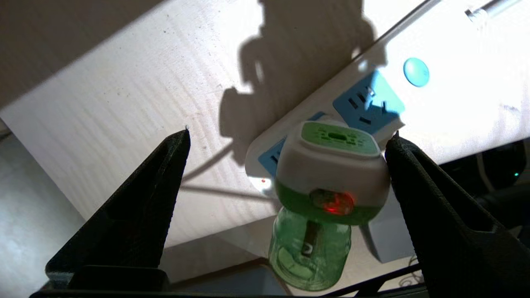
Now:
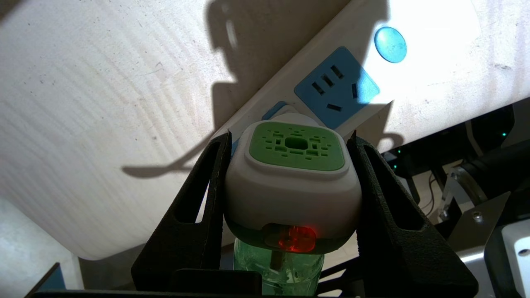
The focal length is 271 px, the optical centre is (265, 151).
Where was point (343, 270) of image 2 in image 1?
[356, 291]
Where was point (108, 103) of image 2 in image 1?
[170, 115]
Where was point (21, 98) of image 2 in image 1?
[98, 106]
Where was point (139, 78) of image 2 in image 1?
[200, 96]
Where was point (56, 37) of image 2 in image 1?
[138, 59]
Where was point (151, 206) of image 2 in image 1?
[190, 209]
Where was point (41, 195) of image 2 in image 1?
[94, 191]
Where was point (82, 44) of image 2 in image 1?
[159, 65]
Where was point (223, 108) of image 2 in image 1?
[268, 126]
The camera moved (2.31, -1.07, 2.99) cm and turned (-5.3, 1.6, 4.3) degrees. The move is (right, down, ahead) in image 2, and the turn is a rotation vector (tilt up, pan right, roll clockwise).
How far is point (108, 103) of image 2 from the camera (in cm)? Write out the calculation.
In image 1: (170, 115)
Lens distortion: small
With the camera's turn undone = (170, 115) rotated by (5.3, -1.6, -4.3) degrees = (156, 96)
Parallax in x = 156 − 108 = 48 px
Pixels from centre = 156 − 265 = -109 px
Depth = (focal length × move right − pixels from centre × move ahead) ÷ parallax = (271 × 2.31 − (-109) × 2.99) ÷ 48 = (626.01 − (-325.91)) ÷ 48 = 951.92 ÷ 48 = 19.8 cm
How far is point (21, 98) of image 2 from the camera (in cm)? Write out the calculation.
In image 1: (98, 106)
Lens distortion: small
With the camera's turn undone = (98, 106) rotated by (5.3, -1.6, -4.3) degrees = (80, 92)
Parallax in x = 80 − 21 = 59 px
Pixels from centre = 80 − 265 = -185 px
Depth = (focal length × move right − pixels from centre × move ahead) ÷ parallax = (271 × 2.31 − (-185) × 2.99) ÷ 59 = (626.01 − (-553.15)) ÷ 59 = 1179.16 ÷ 59 = 20.0 cm
